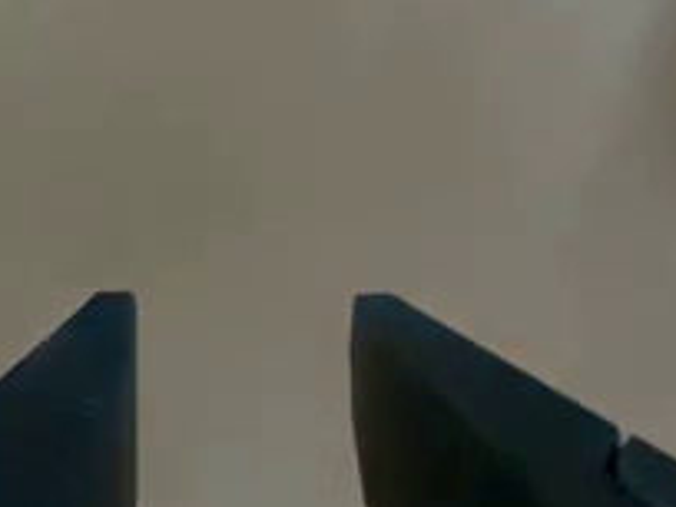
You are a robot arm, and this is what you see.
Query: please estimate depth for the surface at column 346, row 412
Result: The camera's distance to the surface at column 346, row 412 comes out to 177 mm.
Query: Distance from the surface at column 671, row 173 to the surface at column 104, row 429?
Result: The real-world distance between the surface at column 104, row 429 and the surface at column 671, row 173 is approximately 122 mm.
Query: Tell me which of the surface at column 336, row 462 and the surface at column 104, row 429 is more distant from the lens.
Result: Out of the surface at column 336, row 462 and the surface at column 104, row 429, the one further from the camera is the surface at column 336, row 462.
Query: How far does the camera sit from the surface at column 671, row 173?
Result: The distance between the lens and the surface at column 671, row 173 is 176 mm.
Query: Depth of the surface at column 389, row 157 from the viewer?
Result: The surface at column 389, row 157 is at a depth of 169 mm.
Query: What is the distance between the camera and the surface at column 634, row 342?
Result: The estimated depth of the surface at column 634, row 342 from the camera is 182 mm.
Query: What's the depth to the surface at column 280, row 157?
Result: As far as I can tell, the surface at column 280, row 157 is 166 mm from the camera.
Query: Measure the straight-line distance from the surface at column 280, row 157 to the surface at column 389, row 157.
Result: The segment joining the surface at column 280, row 157 and the surface at column 389, row 157 has a length of 17 mm.
